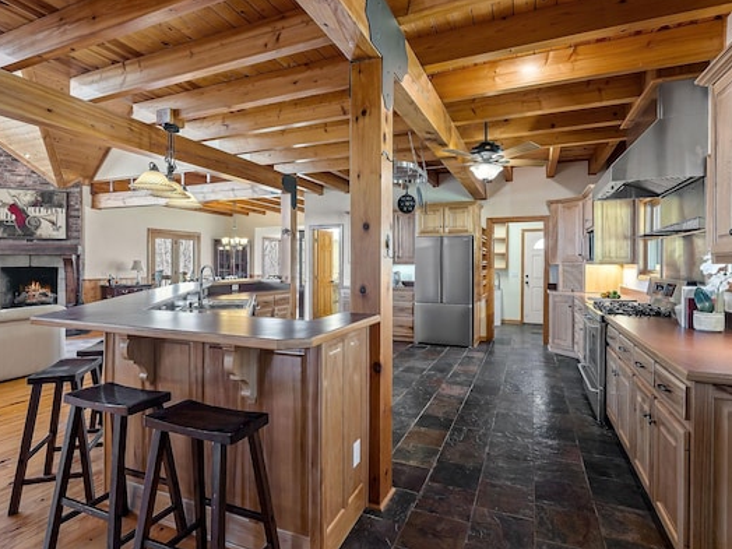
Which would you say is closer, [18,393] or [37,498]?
[37,498]

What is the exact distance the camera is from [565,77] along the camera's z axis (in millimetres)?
2958

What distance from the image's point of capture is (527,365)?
5.08 metres

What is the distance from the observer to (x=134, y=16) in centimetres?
219

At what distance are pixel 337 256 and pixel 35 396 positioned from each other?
23.9ft

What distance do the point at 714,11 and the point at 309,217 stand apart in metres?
6.30

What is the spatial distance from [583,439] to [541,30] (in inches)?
110

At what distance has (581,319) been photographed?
4.59 metres

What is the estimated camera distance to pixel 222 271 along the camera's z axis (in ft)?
37.6

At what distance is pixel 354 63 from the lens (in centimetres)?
216

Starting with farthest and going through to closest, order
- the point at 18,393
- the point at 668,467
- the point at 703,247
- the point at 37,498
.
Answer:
the point at 18,393 → the point at 703,247 → the point at 37,498 → the point at 668,467

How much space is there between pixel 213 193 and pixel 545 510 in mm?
6822

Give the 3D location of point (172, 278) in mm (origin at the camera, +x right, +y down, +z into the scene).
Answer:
(-4880, 102, 10088)

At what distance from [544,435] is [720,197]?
76.0 inches

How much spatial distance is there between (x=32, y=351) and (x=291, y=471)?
13.5 ft

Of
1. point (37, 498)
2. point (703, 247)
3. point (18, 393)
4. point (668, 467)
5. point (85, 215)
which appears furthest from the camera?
point (85, 215)

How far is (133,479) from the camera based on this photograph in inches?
83.7

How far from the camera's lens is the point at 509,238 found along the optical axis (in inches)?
335

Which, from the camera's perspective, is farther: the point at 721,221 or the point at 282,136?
the point at 282,136

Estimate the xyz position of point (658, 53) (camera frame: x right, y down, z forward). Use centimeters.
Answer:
(200, -151, 276)

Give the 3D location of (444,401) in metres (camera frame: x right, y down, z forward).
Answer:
(0.73, 1.18, 3.78)

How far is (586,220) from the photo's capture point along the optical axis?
5.13m

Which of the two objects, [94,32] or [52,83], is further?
[52,83]
